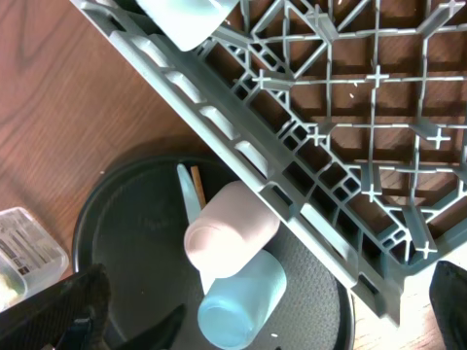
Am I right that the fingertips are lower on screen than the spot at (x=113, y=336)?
No.
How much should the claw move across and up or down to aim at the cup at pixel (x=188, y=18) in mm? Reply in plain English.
Just 55 millimeters to the left and 78 millimeters up.
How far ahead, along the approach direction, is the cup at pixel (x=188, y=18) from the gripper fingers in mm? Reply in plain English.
156 millimeters forward.
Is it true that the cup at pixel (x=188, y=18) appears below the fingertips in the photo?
No.
